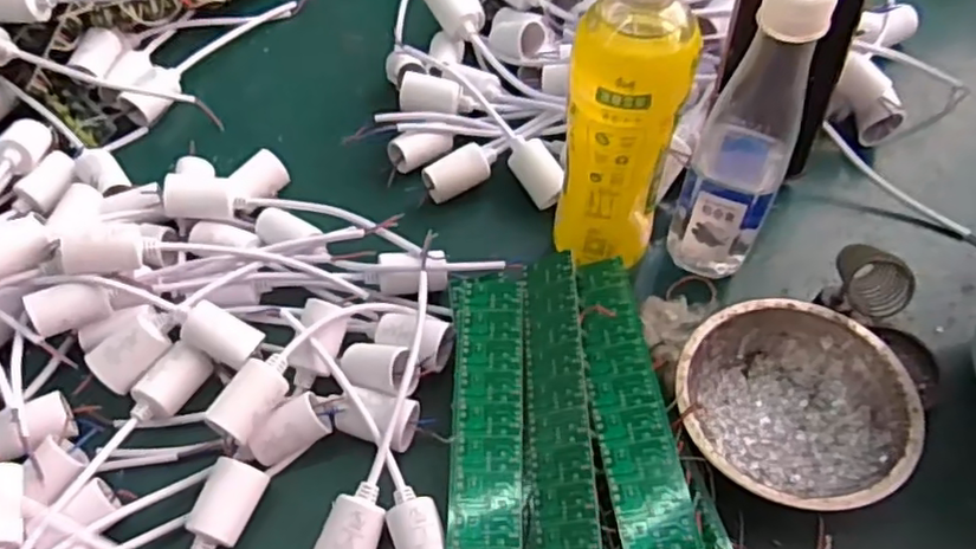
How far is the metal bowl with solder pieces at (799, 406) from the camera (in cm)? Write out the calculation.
Endpoints: (675, 402), (923, 403)
Actual size ≈ 14.3 cm
Apparent size = sqrt((923 - 675)^2 + (403 - 402)^2) = 248 px
Focal length ≈ 720 px
Depth = focal length * actual size / apparent size = 720 * 14.3 / 248 = 41.5 cm
